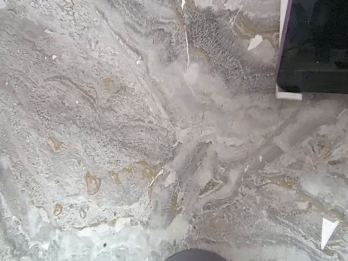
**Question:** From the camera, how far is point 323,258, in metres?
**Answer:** Around 0.208 metres

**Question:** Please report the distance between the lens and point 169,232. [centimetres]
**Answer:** Around 22.7 centimetres

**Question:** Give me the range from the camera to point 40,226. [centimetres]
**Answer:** Around 24.4 centimetres

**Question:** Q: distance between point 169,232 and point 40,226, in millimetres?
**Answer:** Around 102 millimetres

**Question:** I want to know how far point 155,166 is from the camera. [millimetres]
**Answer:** Around 235 millimetres

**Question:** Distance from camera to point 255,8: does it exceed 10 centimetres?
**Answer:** Yes

